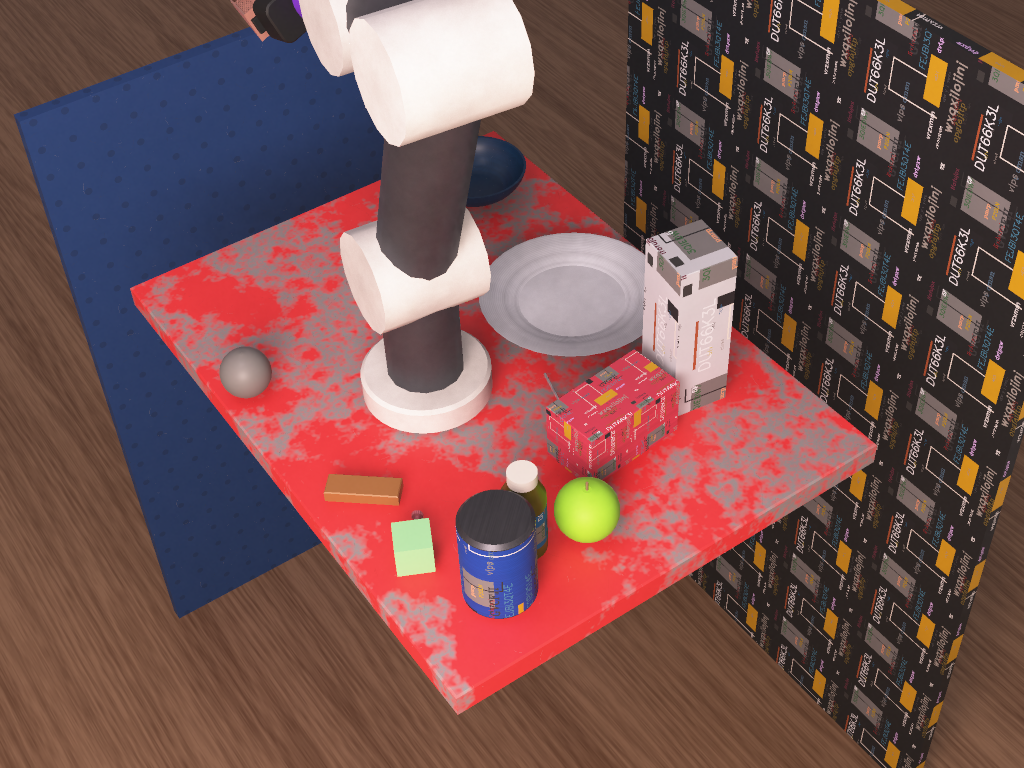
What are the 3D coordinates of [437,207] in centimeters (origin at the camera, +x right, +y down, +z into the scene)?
(-6.8, -16.1, 135.7)

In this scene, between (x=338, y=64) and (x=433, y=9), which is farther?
(x=338, y=64)

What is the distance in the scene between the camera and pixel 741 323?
2120mm

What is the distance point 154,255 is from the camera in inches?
82.86

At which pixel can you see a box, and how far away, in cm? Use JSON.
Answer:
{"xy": [612, 417], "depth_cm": 150.1}

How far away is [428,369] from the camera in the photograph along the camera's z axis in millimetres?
1565

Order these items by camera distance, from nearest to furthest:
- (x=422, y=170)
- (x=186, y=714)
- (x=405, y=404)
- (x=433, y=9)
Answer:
(x=433, y=9) → (x=422, y=170) → (x=405, y=404) → (x=186, y=714)

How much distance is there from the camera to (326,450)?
62.28 inches

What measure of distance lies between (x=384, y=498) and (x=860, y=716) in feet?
3.688

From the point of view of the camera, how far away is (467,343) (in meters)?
1.641

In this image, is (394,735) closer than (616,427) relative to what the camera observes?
No

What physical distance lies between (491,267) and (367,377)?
9.42 inches

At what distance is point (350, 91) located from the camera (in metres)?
2.140

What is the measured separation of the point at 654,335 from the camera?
156.5 cm

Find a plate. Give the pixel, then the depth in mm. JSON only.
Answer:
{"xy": [567, 294], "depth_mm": 1740}

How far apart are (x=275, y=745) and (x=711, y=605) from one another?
0.771 metres

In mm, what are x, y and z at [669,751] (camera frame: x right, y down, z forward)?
(251, 585, 2370)

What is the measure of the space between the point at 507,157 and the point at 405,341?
0.453 m

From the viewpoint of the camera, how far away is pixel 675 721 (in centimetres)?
240.8
